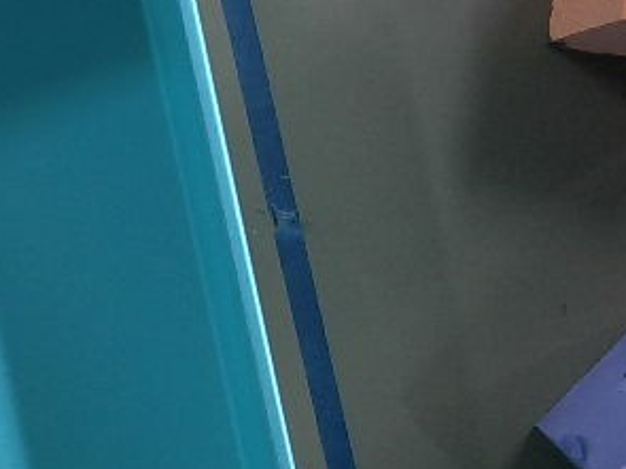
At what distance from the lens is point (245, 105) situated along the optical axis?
336mm

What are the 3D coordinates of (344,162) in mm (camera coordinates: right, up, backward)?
(11, 25, -342)

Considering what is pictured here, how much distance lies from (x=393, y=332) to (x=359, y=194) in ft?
0.16

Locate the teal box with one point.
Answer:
(194, 211)

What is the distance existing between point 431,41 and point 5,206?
6.14 inches

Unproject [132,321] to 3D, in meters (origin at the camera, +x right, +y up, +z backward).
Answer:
(-0.062, -0.030, -0.335)

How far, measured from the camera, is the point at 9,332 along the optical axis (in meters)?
0.33

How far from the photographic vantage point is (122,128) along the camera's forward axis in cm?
32.8

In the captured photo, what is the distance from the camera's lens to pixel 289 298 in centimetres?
34.4

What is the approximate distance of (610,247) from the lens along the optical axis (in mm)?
359

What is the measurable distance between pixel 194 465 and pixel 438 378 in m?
0.09

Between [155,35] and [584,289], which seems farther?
[584,289]

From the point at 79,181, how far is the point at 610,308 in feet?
0.62

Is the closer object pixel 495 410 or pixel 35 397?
pixel 35 397

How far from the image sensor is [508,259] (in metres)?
0.35

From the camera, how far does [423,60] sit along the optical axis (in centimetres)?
34.3

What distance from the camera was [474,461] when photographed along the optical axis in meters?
0.36
